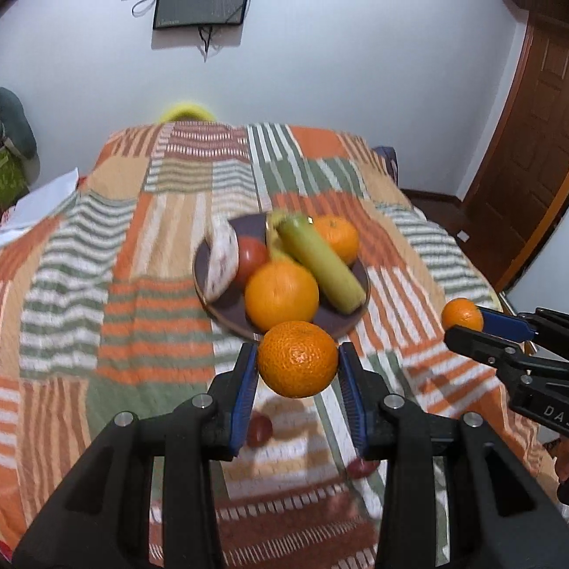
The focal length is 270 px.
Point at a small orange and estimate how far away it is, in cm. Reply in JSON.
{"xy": [336, 230], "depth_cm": 28.9}
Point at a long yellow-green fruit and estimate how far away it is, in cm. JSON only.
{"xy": [302, 241], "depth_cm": 25.4}
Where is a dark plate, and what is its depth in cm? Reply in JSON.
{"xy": [229, 309], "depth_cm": 24.2}
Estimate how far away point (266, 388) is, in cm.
20.7
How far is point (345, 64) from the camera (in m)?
1.03
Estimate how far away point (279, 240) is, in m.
0.29
